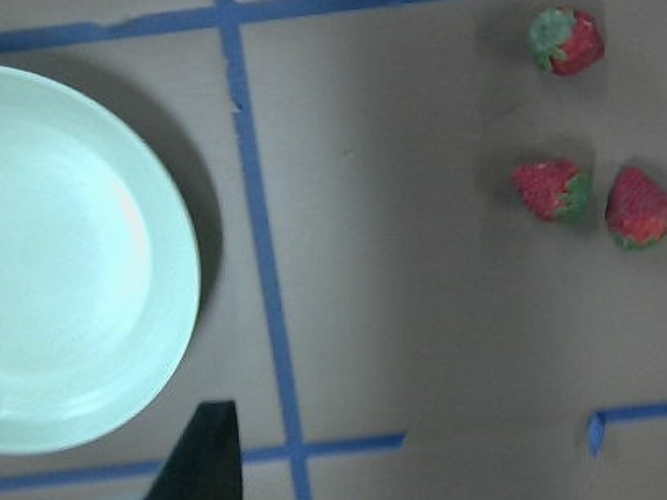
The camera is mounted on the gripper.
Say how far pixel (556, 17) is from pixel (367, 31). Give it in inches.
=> approximately 3.5 inches
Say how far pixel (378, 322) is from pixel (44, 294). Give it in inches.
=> approximately 6.8 inches
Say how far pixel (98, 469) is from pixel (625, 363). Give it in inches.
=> approximately 11.9 inches
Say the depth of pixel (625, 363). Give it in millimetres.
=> approximately 407 millimetres
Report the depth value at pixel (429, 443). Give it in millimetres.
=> approximately 432 millimetres
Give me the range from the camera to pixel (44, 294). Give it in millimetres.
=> approximately 411 millimetres
